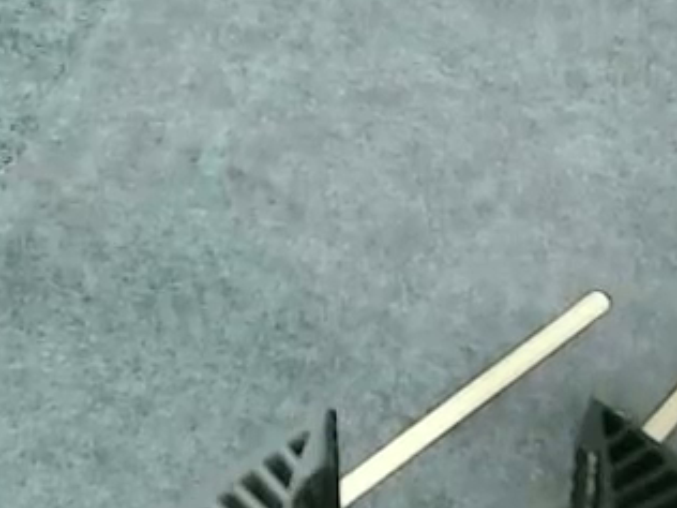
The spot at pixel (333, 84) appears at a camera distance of 10.1 inches.
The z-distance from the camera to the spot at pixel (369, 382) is 9.1 inches.
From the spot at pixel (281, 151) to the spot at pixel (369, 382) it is 2.5 inches.
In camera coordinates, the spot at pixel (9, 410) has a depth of 9.2 inches.
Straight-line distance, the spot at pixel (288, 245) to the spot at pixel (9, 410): 3.0 inches.
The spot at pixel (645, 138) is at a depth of 9.8 inches.
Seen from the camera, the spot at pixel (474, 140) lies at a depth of 9.8 inches.
